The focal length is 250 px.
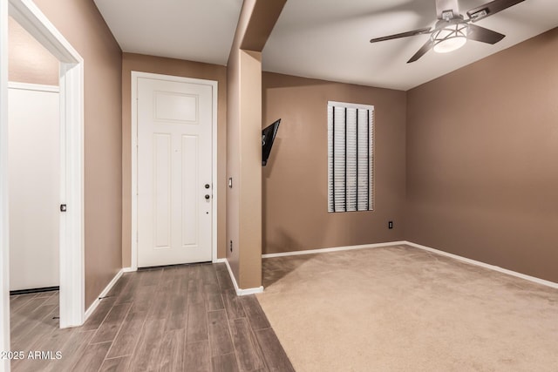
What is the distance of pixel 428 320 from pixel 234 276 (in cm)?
189

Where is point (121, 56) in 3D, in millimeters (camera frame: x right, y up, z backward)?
(-2022, 1669, -3164)

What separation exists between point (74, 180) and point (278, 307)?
2.02m

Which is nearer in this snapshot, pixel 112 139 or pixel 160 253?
pixel 112 139

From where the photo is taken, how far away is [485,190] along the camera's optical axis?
3.38m

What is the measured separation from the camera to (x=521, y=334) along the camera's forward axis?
74.4 inches

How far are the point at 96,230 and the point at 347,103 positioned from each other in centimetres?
395

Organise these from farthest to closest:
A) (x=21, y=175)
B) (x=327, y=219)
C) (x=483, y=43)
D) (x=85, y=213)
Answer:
1. (x=327, y=219)
2. (x=483, y=43)
3. (x=21, y=175)
4. (x=85, y=213)

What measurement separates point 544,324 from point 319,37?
3432mm

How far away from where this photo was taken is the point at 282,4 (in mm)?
1862

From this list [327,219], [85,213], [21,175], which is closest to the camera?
[85,213]

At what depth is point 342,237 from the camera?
421 cm

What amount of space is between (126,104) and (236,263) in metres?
2.48

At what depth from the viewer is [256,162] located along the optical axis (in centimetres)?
257

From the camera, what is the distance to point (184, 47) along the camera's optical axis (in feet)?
10.0

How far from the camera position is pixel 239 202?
2.54m

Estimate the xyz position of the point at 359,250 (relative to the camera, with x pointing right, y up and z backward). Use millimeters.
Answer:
(1371, -1097, -4188)

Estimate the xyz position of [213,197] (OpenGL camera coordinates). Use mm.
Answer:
(-937, -161, -3506)

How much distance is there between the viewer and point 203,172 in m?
3.47

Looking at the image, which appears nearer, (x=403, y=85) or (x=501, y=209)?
(x=501, y=209)

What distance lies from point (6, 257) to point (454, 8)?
10.9 feet

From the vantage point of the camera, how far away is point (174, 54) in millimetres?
3232

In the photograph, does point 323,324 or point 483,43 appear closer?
point 323,324
